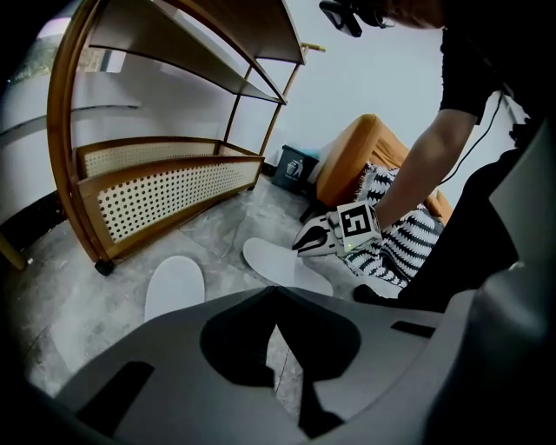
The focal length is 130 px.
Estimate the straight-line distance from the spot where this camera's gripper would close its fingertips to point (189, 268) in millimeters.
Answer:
237

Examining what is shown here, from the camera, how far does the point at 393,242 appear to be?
497 millimetres

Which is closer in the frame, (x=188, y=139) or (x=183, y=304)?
(x=183, y=304)

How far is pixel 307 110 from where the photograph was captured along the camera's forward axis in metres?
0.836

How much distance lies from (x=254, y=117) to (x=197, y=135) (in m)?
0.596

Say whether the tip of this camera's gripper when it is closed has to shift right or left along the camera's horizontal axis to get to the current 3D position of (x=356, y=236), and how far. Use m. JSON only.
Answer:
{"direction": "right", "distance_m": 0.140}

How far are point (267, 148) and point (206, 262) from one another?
1.042 metres

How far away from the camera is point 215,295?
23.9cm

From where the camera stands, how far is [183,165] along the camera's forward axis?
23.5 centimetres

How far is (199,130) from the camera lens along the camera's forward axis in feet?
1.694

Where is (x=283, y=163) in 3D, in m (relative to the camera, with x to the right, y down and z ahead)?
(0.052, -0.413, 0.880)

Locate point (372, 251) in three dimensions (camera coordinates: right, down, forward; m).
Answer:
(0.451, 0.139, 0.529)

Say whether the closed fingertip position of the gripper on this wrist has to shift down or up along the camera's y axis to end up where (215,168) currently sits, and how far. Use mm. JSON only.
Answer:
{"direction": "up", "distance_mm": 206}

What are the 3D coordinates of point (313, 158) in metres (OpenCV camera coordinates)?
(0.253, -0.438, 0.831)

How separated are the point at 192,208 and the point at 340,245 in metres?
0.389

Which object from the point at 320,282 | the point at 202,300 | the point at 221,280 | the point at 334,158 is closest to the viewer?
the point at 202,300

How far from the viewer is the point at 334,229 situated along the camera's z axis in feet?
0.882

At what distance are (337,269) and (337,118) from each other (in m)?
1.092

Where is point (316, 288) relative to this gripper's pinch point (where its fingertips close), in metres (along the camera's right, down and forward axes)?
(0.109, 0.138, 0.238)

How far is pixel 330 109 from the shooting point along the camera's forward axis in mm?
797

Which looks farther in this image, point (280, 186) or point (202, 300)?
point (280, 186)

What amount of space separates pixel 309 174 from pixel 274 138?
43.1 cm

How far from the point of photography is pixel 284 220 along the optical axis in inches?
23.47

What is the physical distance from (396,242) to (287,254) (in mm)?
532

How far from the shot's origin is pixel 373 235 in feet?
0.649

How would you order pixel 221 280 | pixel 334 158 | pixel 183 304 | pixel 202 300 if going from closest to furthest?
pixel 183 304
pixel 202 300
pixel 221 280
pixel 334 158

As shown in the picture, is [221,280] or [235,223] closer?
[221,280]
